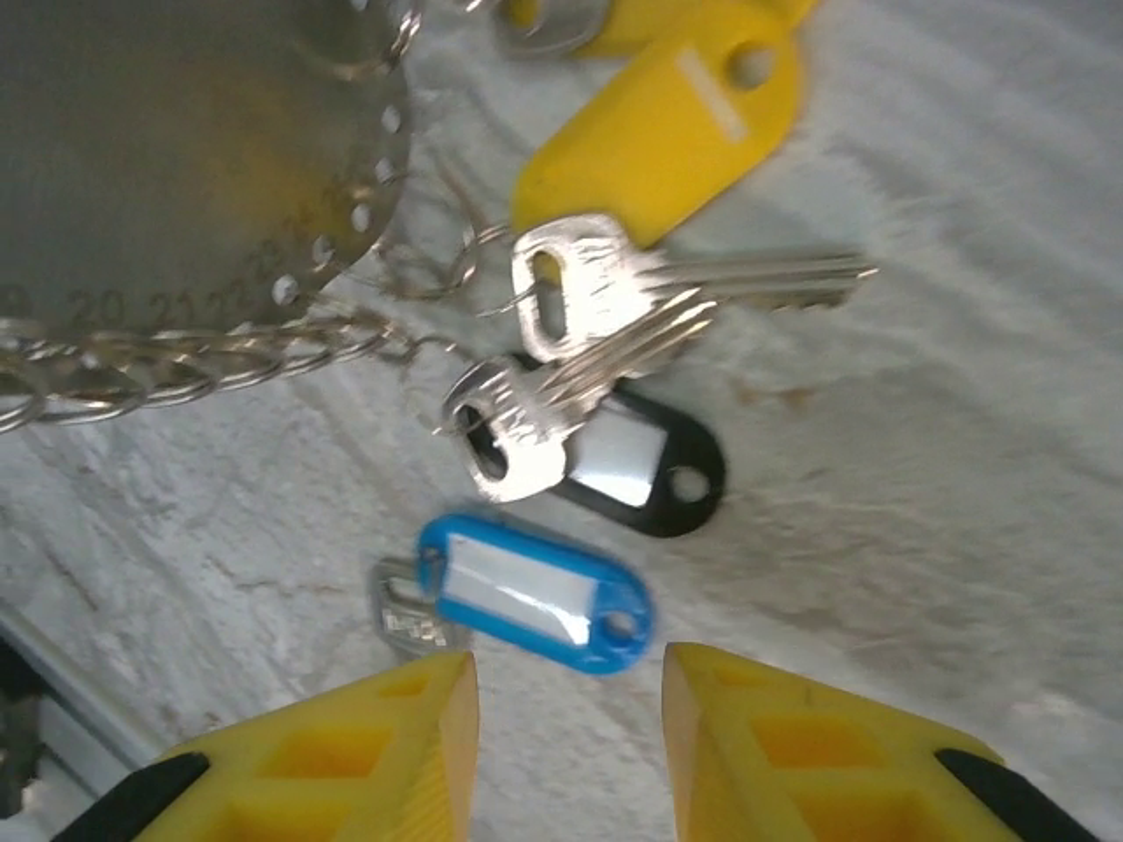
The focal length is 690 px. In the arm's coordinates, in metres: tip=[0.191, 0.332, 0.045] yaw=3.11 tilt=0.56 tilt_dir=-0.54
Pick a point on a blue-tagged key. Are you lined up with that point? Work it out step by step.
Blue-tagged key: at (558, 600)
Where the gripper would land: (646, 602)
Error right in the image ≈ -0.016 m
Error up in the image ≈ -0.003 m
Image right, in the arm's axes = (cos(yaw), sin(yaw)) = (cos(3.11), sin(3.11)) = (-1.000, 0.032)
Image up, in the arm's axes = (-sin(yaw), cos(yaw)) = (-0.032, -1.000)
Move = error right × image right + error up × image up = -0.016 × (-1.000, 0.032) + (-0.003) × (-0.032, -1.000) = (0.016, 0.002) m
Target = tip + move = (0.191, 0.332) + (0.016, 0.002) = (0.207, 0.334) m
Length of the move = √(0.016² + 0.002²) = 0.016 m
Lined up (within 0.02 m)? 0.016 < 0.02, so yes
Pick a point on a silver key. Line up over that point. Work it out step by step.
Silver key: at (513, 416)
Where the gripper would land: (646, 602)
Error right in the image ≈ -0.024 m
Error up in the image ≈ 0.030 m
Image right, in the arm's axes = (cos(yaw), sin(yaw)) = (cos(3.11), sin(3.11)) = (-1.000, 0.032)
Image up, in the arm's axes = (-sin(yaw), cos(yaw)) = (-0.032, -1.000)
Move = error right × image right + error up × image up = -0.024 × (-1.000, 0.032) + 0.030 × (-0.032, -1.000) = (0.023, -0.031) m
Target = tip + move = (0.191, 0.332) + (0.023, -0.031) = (0.214, 0.301) m
Length of the move = √(0.023² + (-0.031)²) = 0.039 m
Lined up already (within 0.02 m)? 0.039 ≥ 0.02, so no
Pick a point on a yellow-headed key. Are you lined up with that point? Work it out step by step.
Yellow-headed key: at (685, 121)
Where the gripper would land: (646, 602)
Error right in the image ≈ 0.008 m
Error up in the image ≈ 0.075 m
Image right, in the arm's axes = (cos(yaw), sin(yaw)) = (cos(3.11), sin(3.11)) = (-1.000, 0.032)
Image up, in the arm's axes = (-sin(yaw), cos(yaw)) = (-0.032, -1.000)
Move = error right × image right + error up × image up = 0.008 × (-1.000, 0.032) + 0.075 × (-0.032, -1.000) = (-0.010, -0.075) m
Target = tip + move = (0.191, 0.332) + (-0.010, -0.075) = (0.181, 0.257) m
Length of the move = √((-0.010)² + (-0.075)²) = 0.076 m
Lined up (within 0.02 m)? 0.076 ≥ 0.02, so no
